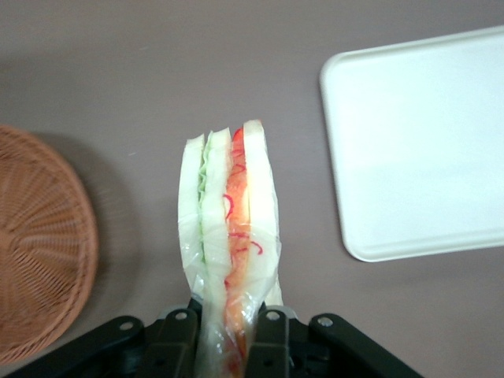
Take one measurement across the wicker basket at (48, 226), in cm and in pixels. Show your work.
Actual span ≈ 23.2 cm
Edge pixels: (48, 147), (48, 344)
Span in pixels = 344 - 147 = 197 px
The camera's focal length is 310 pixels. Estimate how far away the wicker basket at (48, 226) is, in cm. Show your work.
Depth = focal length · actual span / span in pixels = 310 · 23.2 / 197 = 36.5 cm
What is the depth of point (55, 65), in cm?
40.8
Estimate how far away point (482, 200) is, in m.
0.384
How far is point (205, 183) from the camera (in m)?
0.151
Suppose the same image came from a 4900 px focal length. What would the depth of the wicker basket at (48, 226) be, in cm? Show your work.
Depth = focal length · actual span / span in pixels = 4900 · 23.2 / 197 = 577.1 cm
